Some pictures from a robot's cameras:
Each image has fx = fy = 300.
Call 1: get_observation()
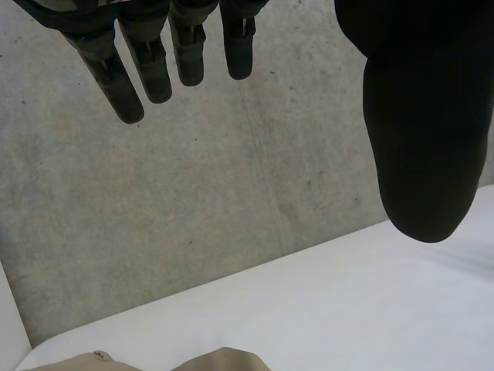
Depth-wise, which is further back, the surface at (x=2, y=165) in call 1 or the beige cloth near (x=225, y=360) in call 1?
The surface at (x=2, y=165) in call 1.
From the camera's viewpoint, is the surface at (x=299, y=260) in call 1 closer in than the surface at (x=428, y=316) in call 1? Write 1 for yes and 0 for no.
0
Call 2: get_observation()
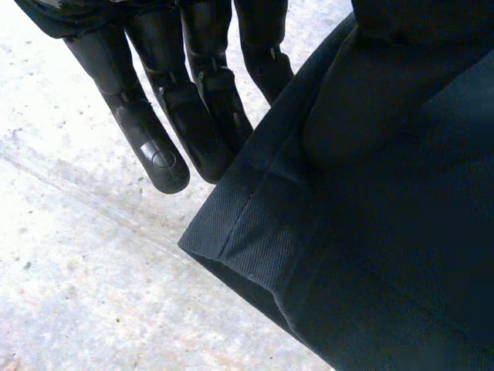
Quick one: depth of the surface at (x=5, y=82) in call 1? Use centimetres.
58.5 cm.
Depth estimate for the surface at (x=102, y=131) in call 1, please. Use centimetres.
62.8 cm.
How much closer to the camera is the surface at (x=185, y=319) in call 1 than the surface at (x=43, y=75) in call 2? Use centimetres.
9.6 cm.
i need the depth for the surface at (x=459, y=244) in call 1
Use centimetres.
52.6 cm.
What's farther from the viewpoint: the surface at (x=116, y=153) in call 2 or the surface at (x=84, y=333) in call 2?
The surface at (x=116, y=153) in call 2.
